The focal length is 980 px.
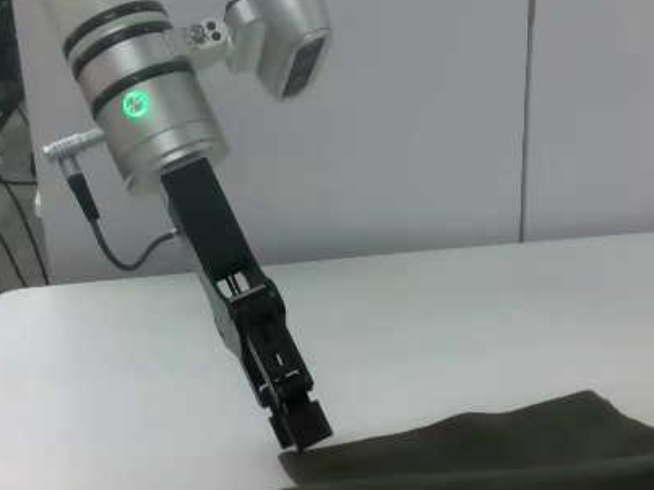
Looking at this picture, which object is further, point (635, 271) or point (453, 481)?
point (635, 271)

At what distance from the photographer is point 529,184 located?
837mm

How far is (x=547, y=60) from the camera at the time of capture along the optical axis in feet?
2.616

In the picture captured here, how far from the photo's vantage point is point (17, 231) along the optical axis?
6.576 ft

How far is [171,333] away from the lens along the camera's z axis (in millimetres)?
667

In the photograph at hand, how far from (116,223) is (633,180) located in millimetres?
433

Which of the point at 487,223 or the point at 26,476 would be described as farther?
the point at 487,223

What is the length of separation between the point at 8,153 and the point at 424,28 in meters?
1.624

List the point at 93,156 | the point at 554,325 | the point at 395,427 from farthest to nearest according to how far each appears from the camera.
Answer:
the point at 93,156
the point at 554,325
the point at 395,427

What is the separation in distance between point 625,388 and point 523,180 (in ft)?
0.951

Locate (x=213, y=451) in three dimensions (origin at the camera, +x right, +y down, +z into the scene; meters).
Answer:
(-0.061, 0.111, 0.525)

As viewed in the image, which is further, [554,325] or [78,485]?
[554,325]

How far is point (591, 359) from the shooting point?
0.617 metres

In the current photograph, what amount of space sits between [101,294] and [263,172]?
167 mm

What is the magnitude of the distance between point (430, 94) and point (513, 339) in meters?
0.240

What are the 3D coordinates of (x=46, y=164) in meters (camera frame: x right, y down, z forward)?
(-0.224, -0.064, 0.775)

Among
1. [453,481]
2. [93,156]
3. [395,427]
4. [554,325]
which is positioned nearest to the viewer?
[453,481]

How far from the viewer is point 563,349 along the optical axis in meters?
0.630

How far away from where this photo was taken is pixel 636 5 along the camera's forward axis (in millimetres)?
787

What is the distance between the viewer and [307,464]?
50.5 centimetres

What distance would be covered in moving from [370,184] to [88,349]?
0.287 m

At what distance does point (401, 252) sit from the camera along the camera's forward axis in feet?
2.645

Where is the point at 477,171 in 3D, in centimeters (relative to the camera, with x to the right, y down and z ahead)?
(12.5, -6.2, 82.8)
